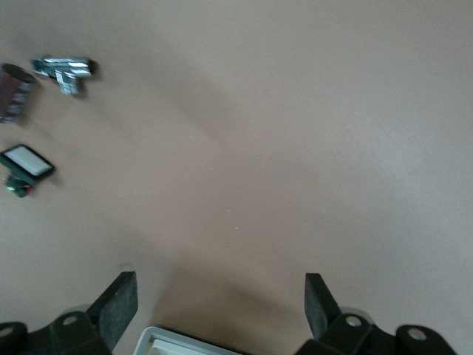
How far should I advance the hand so its fingertips are level with the brown cylinder? No need to be exact. Tell me briefly. Roughly 15cm.
How far sideways must you move the gripper to be aligned with the brown cylinder? No need to be exact. Tell me briefly. 22cm to the left, roughly.
To line the tool tip up with the brown cylinder, do you move up or down in the image? Tell me briefly. Nudge it up.
